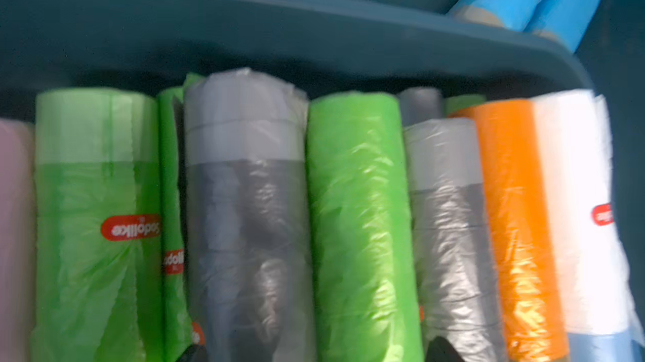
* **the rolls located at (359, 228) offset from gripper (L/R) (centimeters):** right 1.7
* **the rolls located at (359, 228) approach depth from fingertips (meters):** 0.038
